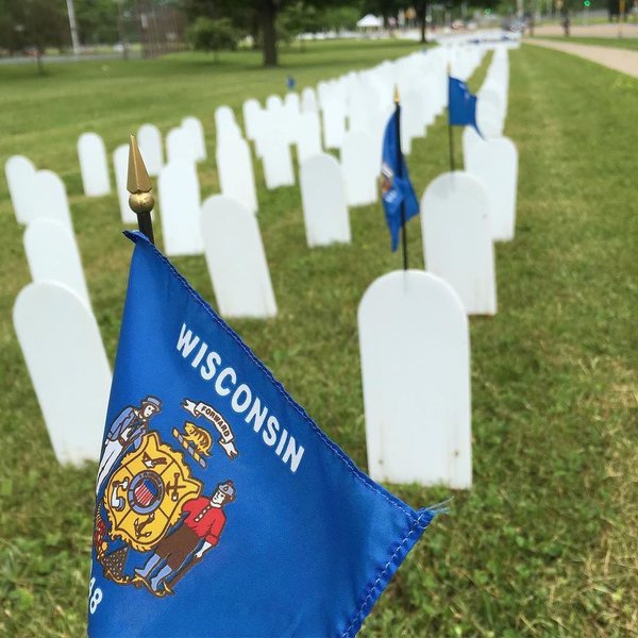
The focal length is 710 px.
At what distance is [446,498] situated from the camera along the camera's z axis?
9.02ft

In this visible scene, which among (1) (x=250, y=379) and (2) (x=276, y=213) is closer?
(1) (x=250, y=379)

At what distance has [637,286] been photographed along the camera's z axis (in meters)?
4.59

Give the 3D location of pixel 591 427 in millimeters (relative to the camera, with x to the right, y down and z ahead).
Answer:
(1189, 475, 3088)

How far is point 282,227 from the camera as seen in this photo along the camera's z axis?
6832 millimetres

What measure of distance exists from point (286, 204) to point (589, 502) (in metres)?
5.66

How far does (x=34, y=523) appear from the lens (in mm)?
2834

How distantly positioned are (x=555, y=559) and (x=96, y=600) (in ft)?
5.49

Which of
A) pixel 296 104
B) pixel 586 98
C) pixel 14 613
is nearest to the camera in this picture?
pixel 14 613

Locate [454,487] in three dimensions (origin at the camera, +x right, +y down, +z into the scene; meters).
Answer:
(0.54, 0.67, 2.83)

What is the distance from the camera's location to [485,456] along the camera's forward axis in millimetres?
2951

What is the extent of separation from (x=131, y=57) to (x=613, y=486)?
5071 cm

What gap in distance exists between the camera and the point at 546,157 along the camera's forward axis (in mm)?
9023

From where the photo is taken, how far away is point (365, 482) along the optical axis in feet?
4.14

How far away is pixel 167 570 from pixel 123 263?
5.19m

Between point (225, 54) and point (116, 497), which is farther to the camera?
point (225, 54)

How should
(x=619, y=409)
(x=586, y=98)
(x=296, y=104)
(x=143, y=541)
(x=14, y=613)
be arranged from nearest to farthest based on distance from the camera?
(x=143, y=541), (x=14, y=613), (x=619, y=409), (x=296, y=104), (x=586, y=98)

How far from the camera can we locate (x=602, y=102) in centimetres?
1350

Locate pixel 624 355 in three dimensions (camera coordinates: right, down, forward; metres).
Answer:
(1.60, 0.19, 3.71)

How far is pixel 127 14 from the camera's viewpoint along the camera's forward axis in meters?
59.5

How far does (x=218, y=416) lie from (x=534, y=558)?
5.16 ft

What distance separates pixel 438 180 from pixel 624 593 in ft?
8.03

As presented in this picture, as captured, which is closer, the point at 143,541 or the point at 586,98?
the point at 143,541
